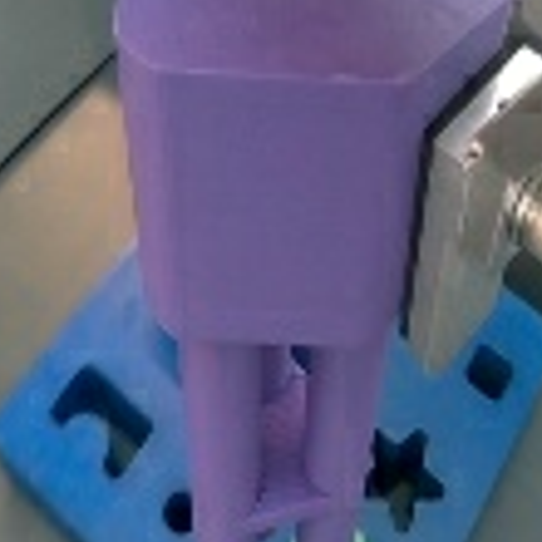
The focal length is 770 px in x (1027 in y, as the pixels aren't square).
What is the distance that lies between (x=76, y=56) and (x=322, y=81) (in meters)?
0.508

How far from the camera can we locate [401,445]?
0.405 m

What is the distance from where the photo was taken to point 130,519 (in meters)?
0.382

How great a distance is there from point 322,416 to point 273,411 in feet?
0.081

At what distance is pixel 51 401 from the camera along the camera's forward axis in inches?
16.21

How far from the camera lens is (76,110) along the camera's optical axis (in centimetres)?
57.2

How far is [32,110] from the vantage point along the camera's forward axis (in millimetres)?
557

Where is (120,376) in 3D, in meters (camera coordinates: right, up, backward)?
(-0.082, -0.044, -0.419)

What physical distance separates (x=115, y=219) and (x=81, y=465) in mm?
168

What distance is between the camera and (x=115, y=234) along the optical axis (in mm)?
524

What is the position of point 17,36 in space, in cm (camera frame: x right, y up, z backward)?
(-17.8, 12.2, -55.3)

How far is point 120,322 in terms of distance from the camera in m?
0.433

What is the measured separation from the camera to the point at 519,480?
1.466 ft

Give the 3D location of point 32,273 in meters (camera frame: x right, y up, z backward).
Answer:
(-0.156, -0.002, -0.509)

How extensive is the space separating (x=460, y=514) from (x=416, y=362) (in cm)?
6.9

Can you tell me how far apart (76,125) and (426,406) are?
30.3cm

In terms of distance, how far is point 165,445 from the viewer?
40.0cm
